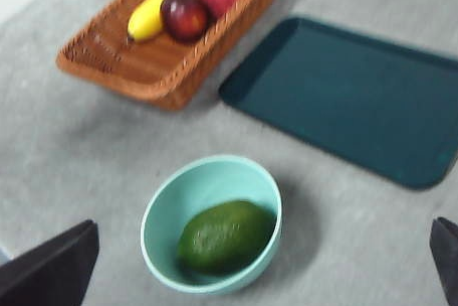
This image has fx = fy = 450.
Left or right: where is the teal bowl at (212,180) relative to the jaws?
Left
distance from fingertips to the dark tray at (393,108)? Round it.
36 centimetres
Camera distance of the teal bowl at (212,180)? Round it.
42 centimetres
